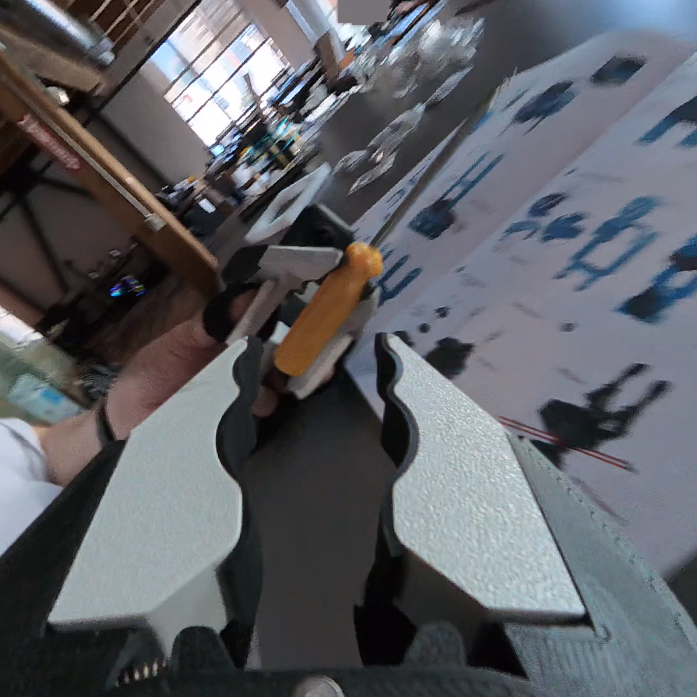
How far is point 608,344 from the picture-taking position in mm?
199

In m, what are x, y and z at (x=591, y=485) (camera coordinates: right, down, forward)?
(0.083, 0.049, 0.163)

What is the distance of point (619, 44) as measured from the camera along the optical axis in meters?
0.336

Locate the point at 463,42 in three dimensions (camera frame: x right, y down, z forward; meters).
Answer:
(0.152, -0.404, 0.677)

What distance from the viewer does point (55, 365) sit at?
3.847 meters

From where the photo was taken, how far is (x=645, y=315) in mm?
198

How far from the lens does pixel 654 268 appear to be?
0.697 ft

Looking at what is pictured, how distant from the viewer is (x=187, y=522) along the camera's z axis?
72 mm

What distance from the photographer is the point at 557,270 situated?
0.812 feet

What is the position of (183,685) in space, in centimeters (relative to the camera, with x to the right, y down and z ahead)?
(-1.8, 3.8, 4.8)

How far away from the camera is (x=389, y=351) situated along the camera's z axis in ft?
0.408

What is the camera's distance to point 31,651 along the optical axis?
0.054 metres
